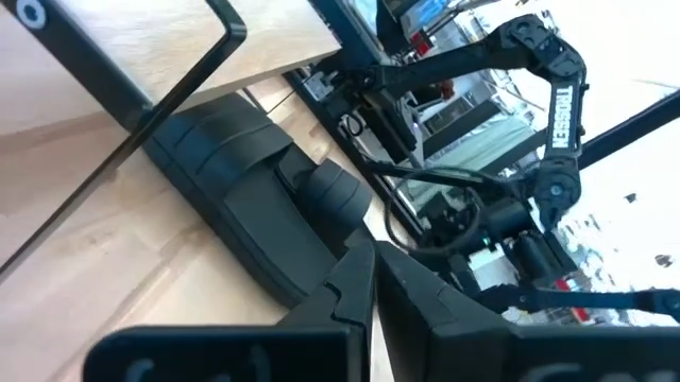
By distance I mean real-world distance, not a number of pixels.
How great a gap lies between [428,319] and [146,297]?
9.77 inches

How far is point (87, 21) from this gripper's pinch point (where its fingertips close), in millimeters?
129

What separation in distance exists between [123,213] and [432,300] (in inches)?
10.76

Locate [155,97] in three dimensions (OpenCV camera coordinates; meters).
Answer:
(-0.070, -0.036, 0.128)

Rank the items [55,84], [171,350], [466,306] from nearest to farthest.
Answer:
[171,350]
[466,306]
[55,84]

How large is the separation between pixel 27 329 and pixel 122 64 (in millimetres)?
159

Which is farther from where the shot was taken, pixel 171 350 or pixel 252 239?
pixel 252 239

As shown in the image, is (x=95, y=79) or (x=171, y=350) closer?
(x=171, y=350)

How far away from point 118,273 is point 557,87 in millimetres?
612

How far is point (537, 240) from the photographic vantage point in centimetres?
48.4

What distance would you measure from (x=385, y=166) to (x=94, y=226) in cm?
55.7

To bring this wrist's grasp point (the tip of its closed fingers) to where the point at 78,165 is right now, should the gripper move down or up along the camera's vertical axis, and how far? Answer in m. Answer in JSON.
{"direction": "up", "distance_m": 0.041}

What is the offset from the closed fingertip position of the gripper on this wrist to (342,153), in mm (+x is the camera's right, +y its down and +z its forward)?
(-11, -105, 611)

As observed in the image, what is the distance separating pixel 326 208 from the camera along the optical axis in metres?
0.431

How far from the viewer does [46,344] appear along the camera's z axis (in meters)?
0.184

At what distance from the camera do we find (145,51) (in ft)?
0.445

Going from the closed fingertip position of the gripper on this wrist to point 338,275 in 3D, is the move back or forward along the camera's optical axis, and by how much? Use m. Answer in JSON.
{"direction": "back", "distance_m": 0.031}

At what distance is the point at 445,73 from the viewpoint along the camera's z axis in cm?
61.6

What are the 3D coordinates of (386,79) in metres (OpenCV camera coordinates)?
(0.080, -0.215, 0.639)

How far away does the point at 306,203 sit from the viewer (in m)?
0.434

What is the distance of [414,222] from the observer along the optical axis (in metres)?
0.745

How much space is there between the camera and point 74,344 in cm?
19.5

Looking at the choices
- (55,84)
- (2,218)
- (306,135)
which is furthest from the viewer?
(306,135)

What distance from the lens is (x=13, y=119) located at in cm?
23.3

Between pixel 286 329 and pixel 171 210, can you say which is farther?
pixel 171 210

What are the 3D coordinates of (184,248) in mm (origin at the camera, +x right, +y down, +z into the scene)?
(-137, 47, 297)

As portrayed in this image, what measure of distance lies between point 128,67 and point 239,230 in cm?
21.8
